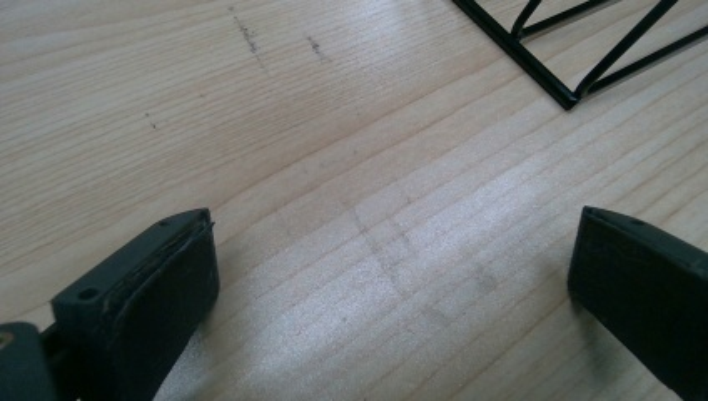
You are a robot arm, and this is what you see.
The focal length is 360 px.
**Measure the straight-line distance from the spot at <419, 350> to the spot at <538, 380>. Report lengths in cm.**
approx. 2.9 centimetres

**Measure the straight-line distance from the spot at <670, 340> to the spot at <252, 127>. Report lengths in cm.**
approx. 11.5 centimetres

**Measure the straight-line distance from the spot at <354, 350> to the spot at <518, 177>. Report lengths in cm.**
approx. 7.0 centimetres

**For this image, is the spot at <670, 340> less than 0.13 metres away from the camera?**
yes

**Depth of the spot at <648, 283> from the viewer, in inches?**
approx. 2.5 inches

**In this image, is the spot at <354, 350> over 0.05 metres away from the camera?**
yes

